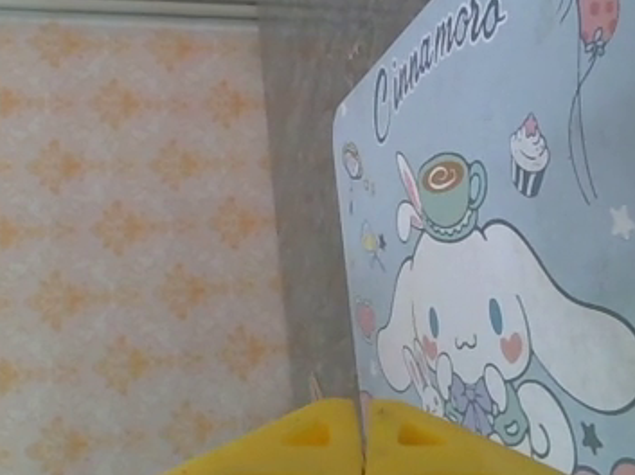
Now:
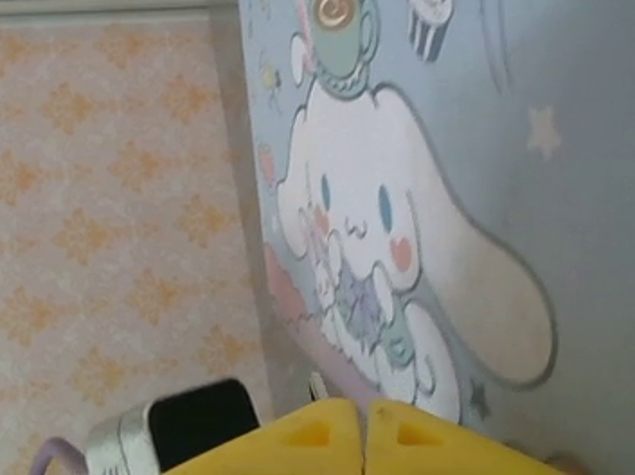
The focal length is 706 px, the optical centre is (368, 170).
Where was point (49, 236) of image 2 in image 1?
[88, 225]
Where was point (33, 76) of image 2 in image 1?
[85, 71]
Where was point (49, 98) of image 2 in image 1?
[99, 92]
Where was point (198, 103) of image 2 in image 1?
[240, 109]
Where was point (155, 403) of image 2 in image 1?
moved
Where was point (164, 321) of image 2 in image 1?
[191, 316]
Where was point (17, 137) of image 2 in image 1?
[65, 127]
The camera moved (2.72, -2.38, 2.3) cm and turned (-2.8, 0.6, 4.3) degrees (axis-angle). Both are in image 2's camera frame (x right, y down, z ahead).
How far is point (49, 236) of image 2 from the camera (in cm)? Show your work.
Match in image 1: (88, 225)
Lens distortion: small
Without the rotation = (88, 225) rotated by (2.8, -0.6, -4.3) degrees = (84, 212)
Disparity in x = 84 - 49 = 35 px
Pixels from centre = 84 - 368 = -284 px
Depth = (focal length * move right - pixels from centre * move ahead) / disparity = (706 * 2.72 - (-284) * 2.3) / 35 = (1920.32 - (-653.2)) / 35 = 2573.52 / 35 = 73.5 cm
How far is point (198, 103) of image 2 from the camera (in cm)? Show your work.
Match in image 1: (240, 109)
Lens distortion: small
Without the rotation = (240, 109) rotated by (2.8, -0.6, -4.3) degrees = (226, 84)
Disparity in x = 226 - 198 = 28 px
Pixels from centre = 226 - 368 = -142 px
Depth = (focal length * move right - pixels from centre * move ahead) / disparity = (706 * 2.72 - (-142) * 2.3) / 28 = (1920.32 - (-326.6)) / 28 = 2246.92 / 28 = 80.2 cm
